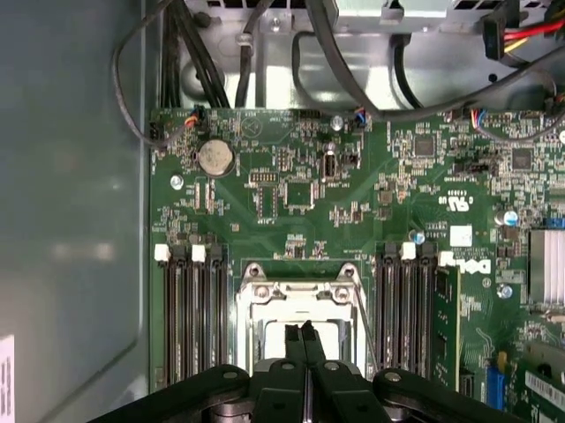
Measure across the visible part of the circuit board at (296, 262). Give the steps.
Real size: about 21.9 cm
Edges: (151, 259), (529, 267)
Size in the image = sqrt((529 - 151)^2 + (267 - 259)^2) = 378 px
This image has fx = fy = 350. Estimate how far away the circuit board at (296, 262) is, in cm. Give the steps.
Distance from the camera = focal length * real size / size in the image = 350 * 21.9 / 378 = 20.3 cm
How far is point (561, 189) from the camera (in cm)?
20.5
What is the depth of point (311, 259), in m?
0.21
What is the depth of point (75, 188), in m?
0.14
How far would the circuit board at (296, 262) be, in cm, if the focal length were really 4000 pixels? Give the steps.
Distance from the camera = focal length * real size / size in the image = 4000 * 21.9 / 378 = 231.7 cm
